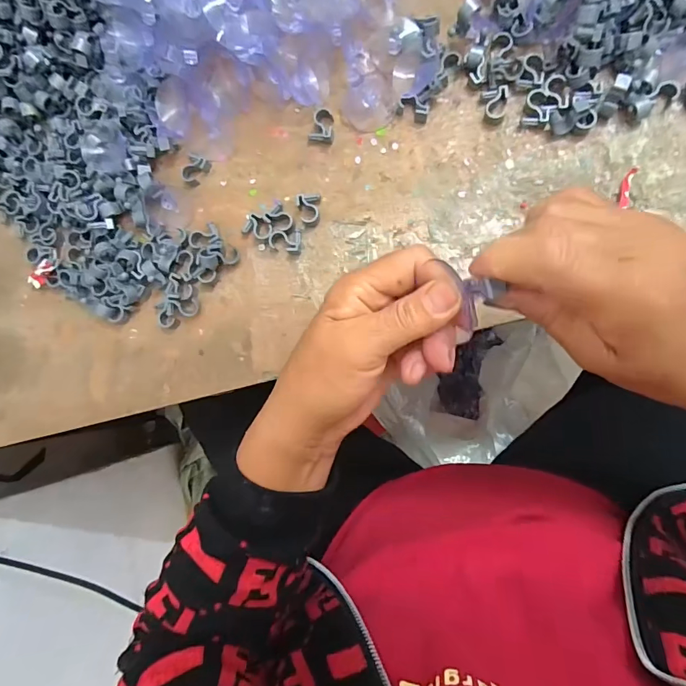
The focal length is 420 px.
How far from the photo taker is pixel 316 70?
34.1cm

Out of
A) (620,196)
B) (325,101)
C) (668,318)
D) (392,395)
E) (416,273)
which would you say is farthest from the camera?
(392,395)

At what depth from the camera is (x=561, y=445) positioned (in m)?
0.51

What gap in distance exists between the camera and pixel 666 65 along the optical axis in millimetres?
310

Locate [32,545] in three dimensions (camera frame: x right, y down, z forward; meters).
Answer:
(-0.445, 0.289, 0.601)

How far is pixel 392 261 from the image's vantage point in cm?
20.6

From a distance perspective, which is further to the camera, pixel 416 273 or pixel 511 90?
pixel 511 90

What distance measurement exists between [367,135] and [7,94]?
1.044ft

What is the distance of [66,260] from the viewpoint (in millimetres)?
363

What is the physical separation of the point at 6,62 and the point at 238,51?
0.20 metres

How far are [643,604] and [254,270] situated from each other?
1.118ft

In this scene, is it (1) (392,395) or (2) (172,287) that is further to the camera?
(1) (392,395)

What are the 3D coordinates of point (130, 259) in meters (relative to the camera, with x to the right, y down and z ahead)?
(-0.175, -0.069, 0.346)

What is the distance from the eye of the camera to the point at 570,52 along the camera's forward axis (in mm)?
303

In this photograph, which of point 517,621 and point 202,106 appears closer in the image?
point 517,621

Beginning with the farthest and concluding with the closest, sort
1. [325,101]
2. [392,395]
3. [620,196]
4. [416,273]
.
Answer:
[392,395] > [325,101] > [620,196] > [416,273]

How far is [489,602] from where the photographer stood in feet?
0.85

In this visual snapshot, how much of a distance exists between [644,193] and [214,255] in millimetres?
322

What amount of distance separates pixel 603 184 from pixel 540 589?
283 mm

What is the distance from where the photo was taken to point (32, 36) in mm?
362

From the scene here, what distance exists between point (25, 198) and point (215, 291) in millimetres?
193

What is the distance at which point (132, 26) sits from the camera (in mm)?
335

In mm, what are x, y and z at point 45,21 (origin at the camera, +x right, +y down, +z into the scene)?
(-253, -273, 357)
